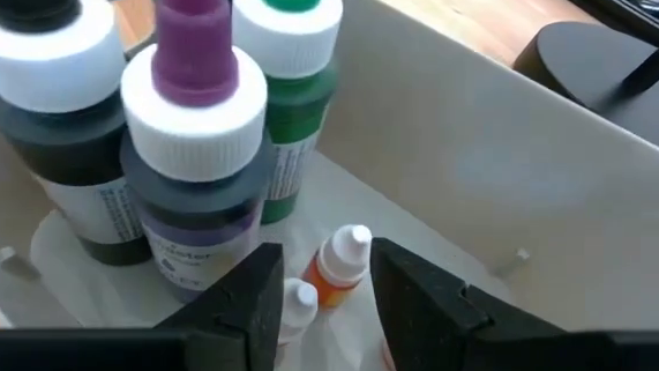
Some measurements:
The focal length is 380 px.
In the end effector's frame, what's the up/down move from the current aim to the small orange dropper bottle seen at (338, 265)? No need to be exact.
Answer: 1 centimeter down
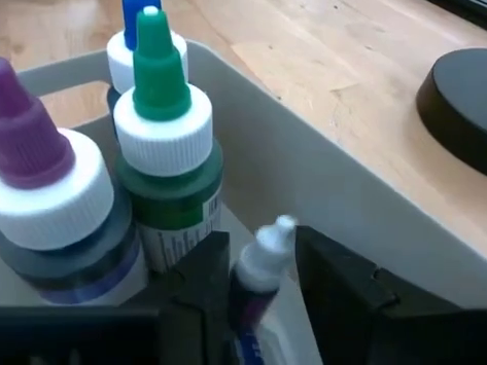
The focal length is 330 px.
In the end effector's frame, what's the up/down move from the current aim to the purple-tipped bottle seen at (34, 190)? No need to be exact.
Answer: 3 centimeters up
